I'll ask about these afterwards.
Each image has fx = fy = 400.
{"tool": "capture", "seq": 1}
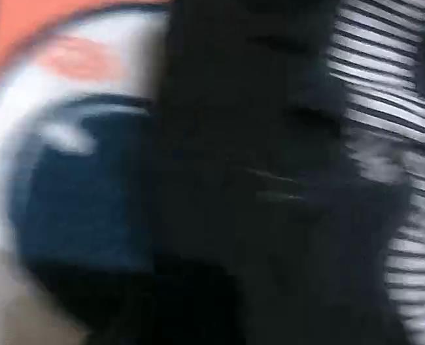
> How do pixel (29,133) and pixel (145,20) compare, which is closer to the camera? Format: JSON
{"value": "pixel (29,133)"}
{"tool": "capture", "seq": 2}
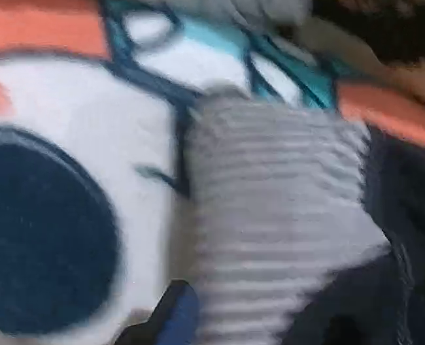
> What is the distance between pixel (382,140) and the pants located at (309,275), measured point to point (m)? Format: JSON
{"value_m": 0.068}
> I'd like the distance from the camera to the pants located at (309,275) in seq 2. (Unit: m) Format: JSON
{"value_m": 0.131}
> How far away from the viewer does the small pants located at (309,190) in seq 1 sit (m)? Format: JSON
{"value_m": 0.125}
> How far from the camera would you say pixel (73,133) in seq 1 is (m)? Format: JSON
{"value_m": 0.125}
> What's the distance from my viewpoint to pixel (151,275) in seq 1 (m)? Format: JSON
{"value_m": 0.110}
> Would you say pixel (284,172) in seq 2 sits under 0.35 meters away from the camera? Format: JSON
{"value": true}
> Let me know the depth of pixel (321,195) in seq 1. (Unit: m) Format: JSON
{"value_m": 0.125}
